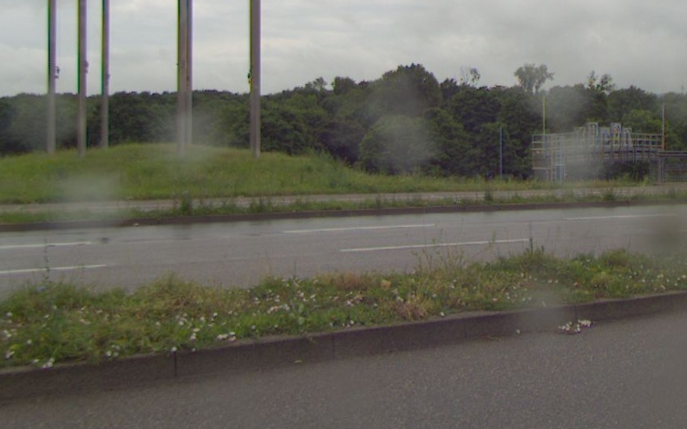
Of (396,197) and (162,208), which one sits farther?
(396,197)

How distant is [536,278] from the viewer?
6831 mm

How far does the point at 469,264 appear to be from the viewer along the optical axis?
24.2ft

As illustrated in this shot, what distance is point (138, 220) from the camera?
17875 millimetres

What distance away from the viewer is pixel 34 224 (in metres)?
17.2

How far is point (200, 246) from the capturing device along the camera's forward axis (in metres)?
11.7

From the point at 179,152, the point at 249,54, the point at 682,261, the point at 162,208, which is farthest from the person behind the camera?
the point at 249,54

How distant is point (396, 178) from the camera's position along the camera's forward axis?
81.4ft

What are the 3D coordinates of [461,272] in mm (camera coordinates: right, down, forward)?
(1000, 462, 7159)

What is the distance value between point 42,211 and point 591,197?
12953 millimetres

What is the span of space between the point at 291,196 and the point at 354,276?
12.5m

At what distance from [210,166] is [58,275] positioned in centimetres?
1973

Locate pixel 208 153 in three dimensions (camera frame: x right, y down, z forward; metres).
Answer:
(-4.69, -2.10, 30.98)

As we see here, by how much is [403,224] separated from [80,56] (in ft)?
67.4

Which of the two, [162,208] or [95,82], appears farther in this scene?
[95,82]

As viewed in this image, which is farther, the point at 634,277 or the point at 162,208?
the point at 162,208

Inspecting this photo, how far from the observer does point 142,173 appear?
78.3ft

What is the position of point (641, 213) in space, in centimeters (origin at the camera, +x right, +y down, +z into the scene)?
(571, 0, 1587)

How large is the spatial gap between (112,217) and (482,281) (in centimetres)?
1209

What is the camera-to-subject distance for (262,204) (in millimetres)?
18812

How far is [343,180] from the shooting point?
24.4 metres

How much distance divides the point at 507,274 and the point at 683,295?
59.5 inches

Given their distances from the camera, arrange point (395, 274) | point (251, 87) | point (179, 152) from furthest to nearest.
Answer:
point (251, 87) → point (179, 152) → point (395, 274)
